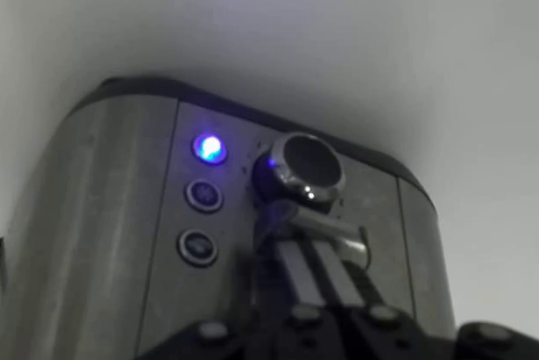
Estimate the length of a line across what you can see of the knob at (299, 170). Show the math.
True size ~ 2.7 cm
Opposite edges: (255, 162), (345, 179)
Size in pixels = sqrt((345 - 255)**2 + (179 - 162)**2) = 92 px
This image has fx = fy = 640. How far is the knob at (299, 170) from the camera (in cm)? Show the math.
Distance from the camera = focal length * true size / size in pixels = 640 * 2.7 / 92 = 18.8 cm
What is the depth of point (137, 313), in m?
0.162
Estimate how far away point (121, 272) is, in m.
0.168
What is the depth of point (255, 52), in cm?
22.4
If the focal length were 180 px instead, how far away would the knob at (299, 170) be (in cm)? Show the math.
Distance from the camera = focal length * true size / size in pixels = 180 * 2.7 / 92 = 5.3 cm
